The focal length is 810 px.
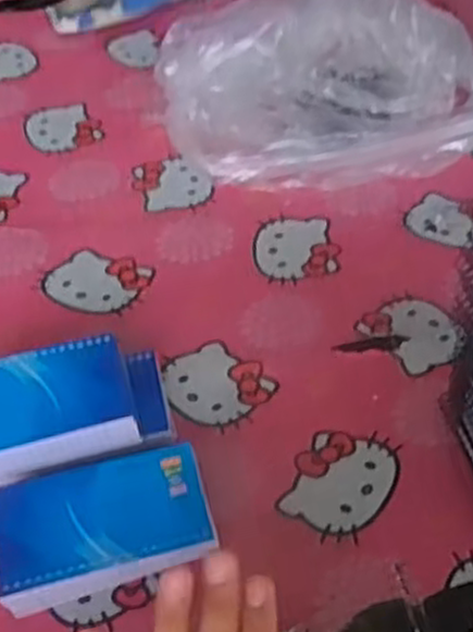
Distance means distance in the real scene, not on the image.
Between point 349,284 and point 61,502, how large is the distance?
0.31 meters

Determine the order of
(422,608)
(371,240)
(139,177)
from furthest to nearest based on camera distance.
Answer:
(139,177) > (371,240) > (422,608)

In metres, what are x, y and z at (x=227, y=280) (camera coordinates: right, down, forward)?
(-0.006, -0.028, 0.720)

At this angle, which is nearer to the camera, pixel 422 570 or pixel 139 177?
pixel 422 570

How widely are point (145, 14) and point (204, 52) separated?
0.29 metres

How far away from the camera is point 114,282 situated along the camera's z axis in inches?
28.70

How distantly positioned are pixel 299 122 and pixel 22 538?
48.2cm

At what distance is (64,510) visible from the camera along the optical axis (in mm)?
519

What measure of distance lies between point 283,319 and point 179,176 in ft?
0.74

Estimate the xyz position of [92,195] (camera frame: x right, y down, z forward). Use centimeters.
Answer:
(-13.4, -11.0, 82.3)

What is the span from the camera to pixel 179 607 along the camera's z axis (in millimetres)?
360

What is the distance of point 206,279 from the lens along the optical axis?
725 mm

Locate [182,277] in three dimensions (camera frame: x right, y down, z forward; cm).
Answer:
(-4.5, -3.0, 72.8)

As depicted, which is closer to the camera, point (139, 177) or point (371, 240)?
point (371, 240)

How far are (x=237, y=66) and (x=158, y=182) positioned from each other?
0.425ft

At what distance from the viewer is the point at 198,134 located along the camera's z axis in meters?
0.82

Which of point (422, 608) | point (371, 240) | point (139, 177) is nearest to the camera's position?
point (422, 608)

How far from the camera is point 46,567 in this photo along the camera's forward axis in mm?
490

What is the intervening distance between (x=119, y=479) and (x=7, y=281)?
278 mm

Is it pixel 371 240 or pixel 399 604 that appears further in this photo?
pixel 371 240

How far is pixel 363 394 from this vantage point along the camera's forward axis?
60.8cm

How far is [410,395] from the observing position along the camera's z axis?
0.60m

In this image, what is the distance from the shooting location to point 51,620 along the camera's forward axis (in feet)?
1.64
